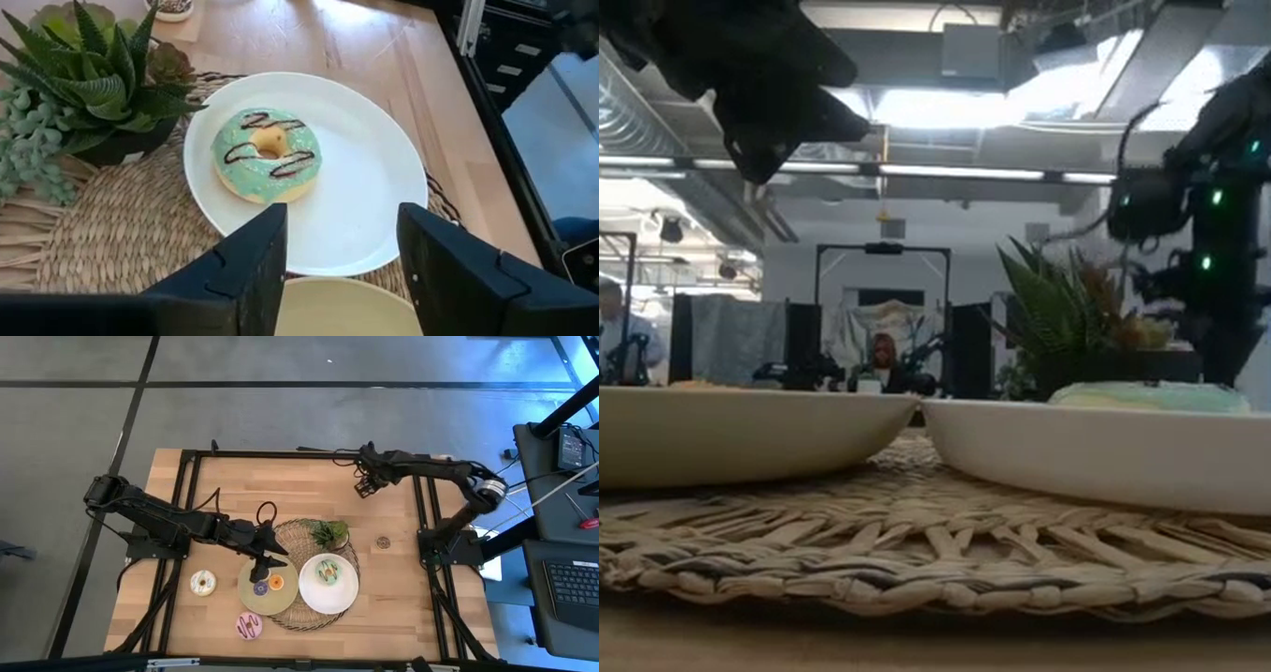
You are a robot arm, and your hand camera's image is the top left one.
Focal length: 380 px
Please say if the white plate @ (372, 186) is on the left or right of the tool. right
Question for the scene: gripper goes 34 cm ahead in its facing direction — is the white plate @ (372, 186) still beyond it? No.
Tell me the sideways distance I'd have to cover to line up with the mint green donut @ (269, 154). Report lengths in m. 0.040 left
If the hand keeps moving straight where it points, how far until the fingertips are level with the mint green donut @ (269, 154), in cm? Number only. 18.3
